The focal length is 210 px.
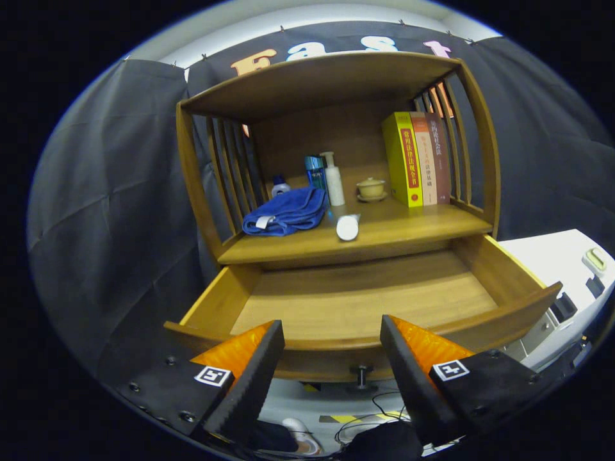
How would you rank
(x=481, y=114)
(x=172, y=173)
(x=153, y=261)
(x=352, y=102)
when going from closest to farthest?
(x=481, y=114)
(x=352, y=102)
(x=153, y=261)
(x=172, y=173)

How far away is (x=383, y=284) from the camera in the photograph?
0.408 metres

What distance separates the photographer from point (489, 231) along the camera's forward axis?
282 mm

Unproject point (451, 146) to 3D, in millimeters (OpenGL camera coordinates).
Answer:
(333, 238, -374)

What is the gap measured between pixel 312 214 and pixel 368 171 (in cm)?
30.9

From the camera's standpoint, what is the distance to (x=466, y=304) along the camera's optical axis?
274mm

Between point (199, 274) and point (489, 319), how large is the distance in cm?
102.9

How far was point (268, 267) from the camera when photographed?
0.567 m

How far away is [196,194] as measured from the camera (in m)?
0.383

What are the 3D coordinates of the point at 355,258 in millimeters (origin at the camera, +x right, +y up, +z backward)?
(121, -82, -515)

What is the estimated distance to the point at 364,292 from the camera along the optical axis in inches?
15.74

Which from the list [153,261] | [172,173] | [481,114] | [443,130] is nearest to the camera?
[481,114]

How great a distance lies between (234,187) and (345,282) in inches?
15.38

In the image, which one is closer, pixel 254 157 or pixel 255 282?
pixel 255 282

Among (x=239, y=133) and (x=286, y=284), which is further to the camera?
(x=239, y=133)

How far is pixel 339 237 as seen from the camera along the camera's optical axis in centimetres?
39.5

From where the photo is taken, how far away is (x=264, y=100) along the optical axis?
0.444 metres

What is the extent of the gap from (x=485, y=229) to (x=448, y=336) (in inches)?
10.55

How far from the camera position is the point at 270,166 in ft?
2.276

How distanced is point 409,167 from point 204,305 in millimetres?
558

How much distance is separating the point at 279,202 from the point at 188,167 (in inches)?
9.49

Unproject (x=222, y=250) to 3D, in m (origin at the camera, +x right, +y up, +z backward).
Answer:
(-0.189, -0.047, -0.437)
